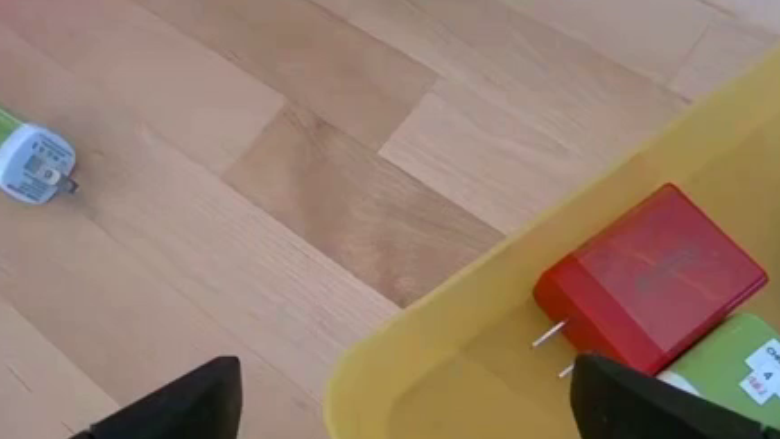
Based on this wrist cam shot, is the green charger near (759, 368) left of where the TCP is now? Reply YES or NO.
NO
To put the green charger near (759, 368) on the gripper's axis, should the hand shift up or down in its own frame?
down
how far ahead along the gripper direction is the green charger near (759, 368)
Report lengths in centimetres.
5.4
